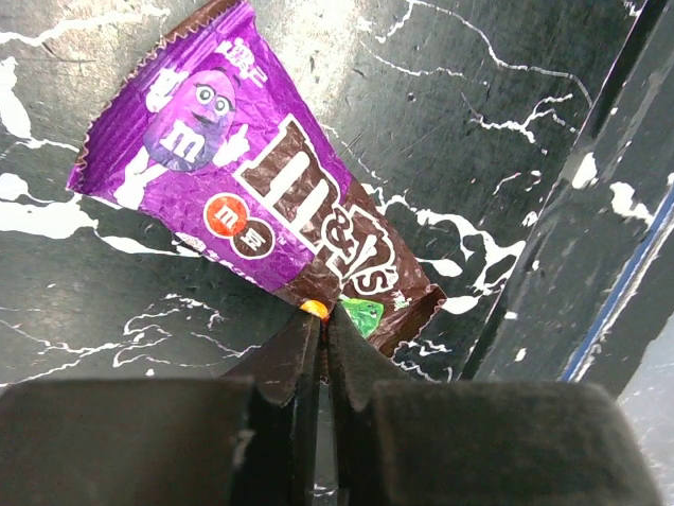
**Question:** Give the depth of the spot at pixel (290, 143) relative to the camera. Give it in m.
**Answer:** around 0.107m

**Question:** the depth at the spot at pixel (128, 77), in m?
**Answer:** around 0.096m

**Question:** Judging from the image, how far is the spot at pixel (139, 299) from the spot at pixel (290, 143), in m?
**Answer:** around 0.074m

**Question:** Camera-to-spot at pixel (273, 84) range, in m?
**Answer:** around 0.102m

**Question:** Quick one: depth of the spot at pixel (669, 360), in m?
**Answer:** around 0.261m

